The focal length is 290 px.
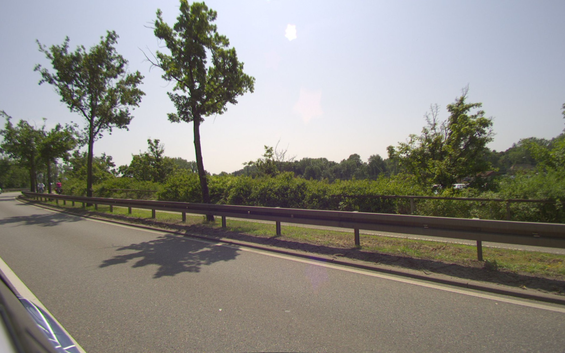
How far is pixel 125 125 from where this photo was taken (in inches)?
768

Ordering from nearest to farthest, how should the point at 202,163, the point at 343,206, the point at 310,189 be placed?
the point at 202,163 → the point at 343,206 → the point at 310,189

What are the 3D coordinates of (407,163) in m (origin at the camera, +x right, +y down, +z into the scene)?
(4.76, -0.42, 10.78)

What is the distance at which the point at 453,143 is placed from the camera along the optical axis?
34.6 feet

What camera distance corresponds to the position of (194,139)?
375 inches

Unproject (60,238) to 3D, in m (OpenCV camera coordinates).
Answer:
(-6.05, 1.69, 8.16)

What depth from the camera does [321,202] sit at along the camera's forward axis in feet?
36.5

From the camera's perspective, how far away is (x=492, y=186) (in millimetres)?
9530

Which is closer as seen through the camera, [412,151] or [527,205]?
[527,205]

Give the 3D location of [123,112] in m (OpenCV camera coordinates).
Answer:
(-9.05, -3.59, 17.15)

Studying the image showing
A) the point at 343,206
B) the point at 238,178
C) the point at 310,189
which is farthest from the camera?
the point at 238,178

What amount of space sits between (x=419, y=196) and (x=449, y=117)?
423 centimetres

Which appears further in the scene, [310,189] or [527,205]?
[310,189]

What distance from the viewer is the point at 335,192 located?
10.4 metres

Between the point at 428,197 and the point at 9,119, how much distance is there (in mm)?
42384

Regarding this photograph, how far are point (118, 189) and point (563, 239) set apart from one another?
2644 cm

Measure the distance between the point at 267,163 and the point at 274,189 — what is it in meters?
8.68

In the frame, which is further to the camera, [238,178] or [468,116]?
[238,178]

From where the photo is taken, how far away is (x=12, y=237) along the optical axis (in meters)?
8.34

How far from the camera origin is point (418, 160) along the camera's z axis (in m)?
11.0

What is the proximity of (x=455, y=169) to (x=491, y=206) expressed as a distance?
6.79 ft

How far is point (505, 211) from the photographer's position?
7.32 meters

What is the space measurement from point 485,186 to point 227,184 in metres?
10.5
